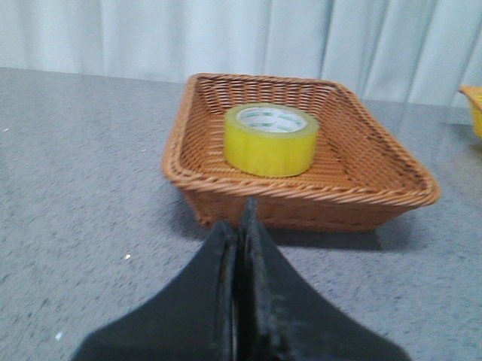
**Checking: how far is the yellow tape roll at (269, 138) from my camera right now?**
About 15.5 in

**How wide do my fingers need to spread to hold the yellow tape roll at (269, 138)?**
About 4.0 in

